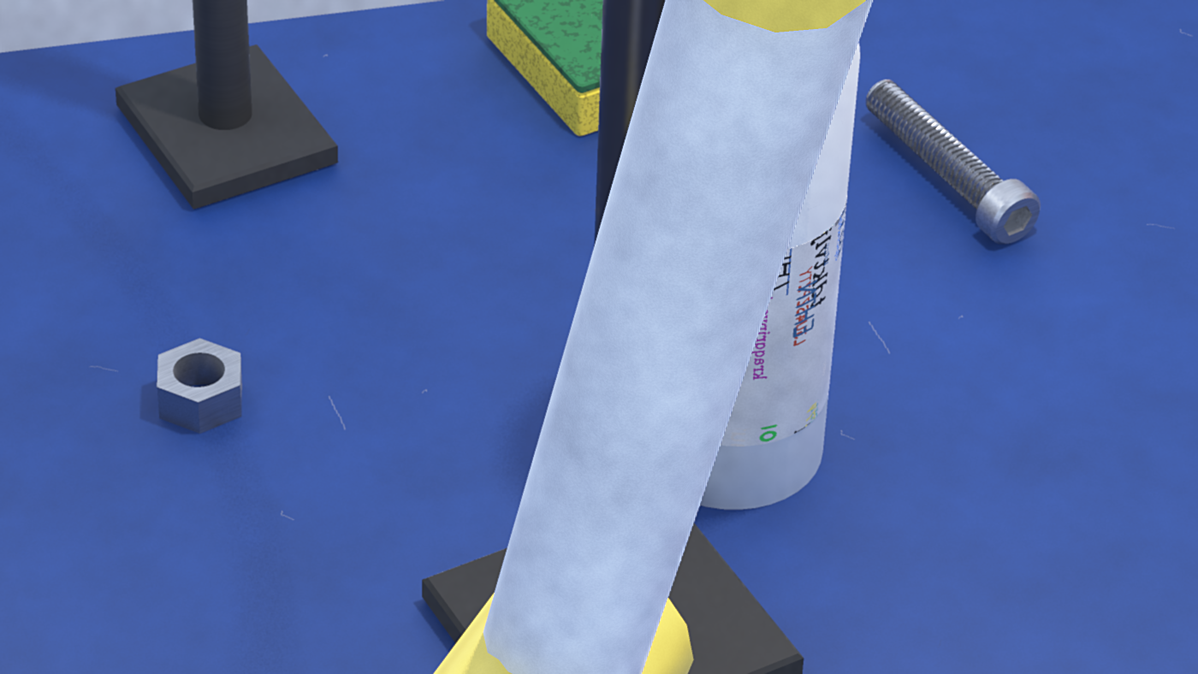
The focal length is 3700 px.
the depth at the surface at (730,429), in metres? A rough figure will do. 1.7 m
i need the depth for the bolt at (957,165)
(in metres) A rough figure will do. 1.9 m
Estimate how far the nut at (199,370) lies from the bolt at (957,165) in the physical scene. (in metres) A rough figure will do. 0.4 m
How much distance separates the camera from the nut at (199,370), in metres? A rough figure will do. 1.7 m
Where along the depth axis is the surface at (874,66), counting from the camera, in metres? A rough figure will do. 2.0 m
